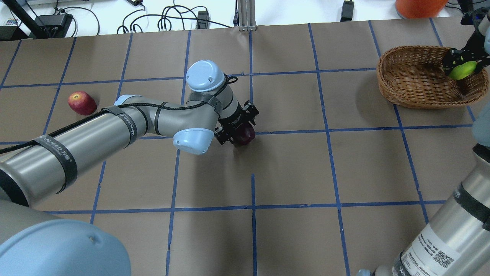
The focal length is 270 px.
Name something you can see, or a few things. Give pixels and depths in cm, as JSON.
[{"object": "aluminium frame post", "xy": [246, 8], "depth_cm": 97.2}, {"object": "black power adapter", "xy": [57, 26], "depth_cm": 122.6}, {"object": "orange round object", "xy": [410, 9], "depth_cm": 110.1}]
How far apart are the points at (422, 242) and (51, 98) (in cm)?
119.2
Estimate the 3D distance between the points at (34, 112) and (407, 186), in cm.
128.3
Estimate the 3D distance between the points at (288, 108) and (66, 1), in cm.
123.6
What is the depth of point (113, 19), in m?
1.246
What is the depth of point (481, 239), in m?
0.370
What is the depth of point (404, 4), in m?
1.112
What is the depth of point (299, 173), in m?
0.825
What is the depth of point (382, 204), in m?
0.769
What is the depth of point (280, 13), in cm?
120.7
